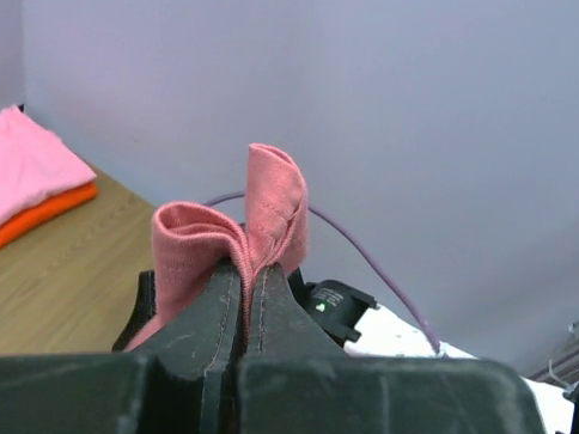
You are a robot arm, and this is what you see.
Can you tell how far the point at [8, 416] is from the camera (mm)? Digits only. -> 31
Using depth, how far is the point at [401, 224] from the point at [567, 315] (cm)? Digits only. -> 27
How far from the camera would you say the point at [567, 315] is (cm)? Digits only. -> 69
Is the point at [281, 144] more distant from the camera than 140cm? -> No
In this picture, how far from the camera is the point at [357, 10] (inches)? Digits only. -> 22
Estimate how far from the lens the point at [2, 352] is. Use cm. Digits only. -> 59
